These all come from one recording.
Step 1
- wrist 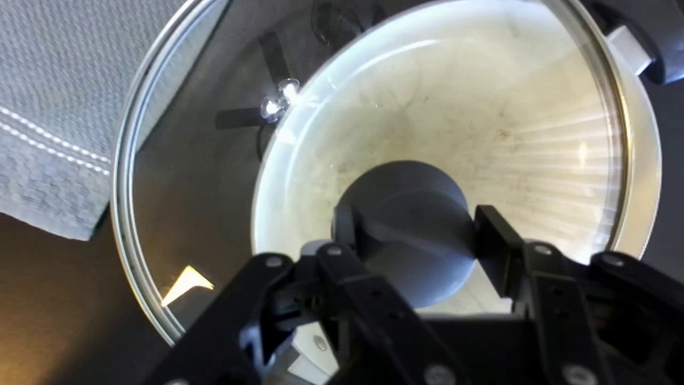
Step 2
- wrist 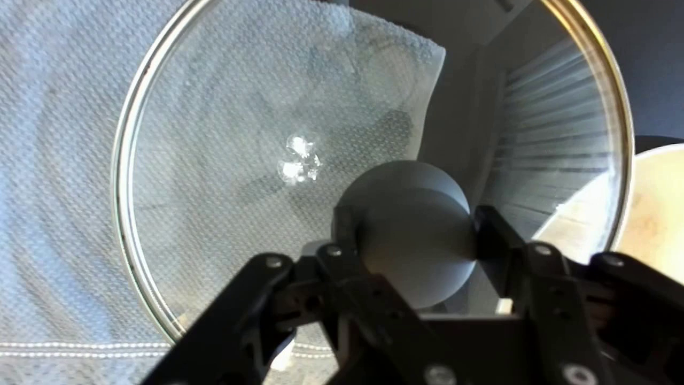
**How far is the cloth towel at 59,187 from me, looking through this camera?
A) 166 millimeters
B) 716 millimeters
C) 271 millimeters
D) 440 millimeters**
C

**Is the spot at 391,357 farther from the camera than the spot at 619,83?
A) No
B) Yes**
A

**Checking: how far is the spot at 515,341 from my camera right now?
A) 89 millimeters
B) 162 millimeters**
A

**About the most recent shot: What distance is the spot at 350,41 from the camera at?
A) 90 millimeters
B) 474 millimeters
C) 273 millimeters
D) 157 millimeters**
C

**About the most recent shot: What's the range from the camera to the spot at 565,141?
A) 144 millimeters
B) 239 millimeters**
B

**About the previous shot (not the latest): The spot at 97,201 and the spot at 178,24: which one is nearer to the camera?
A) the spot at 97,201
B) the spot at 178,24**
B

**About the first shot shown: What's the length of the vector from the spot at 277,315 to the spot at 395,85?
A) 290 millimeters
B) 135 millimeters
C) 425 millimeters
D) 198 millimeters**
D

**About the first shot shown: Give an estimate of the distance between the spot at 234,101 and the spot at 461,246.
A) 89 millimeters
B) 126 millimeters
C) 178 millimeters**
C

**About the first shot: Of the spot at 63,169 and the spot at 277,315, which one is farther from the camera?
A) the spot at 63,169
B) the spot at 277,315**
A

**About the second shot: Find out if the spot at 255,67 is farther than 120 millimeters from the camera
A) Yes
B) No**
A

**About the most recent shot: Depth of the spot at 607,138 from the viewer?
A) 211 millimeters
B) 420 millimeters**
A

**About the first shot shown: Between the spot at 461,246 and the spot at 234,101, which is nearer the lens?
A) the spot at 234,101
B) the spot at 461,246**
B

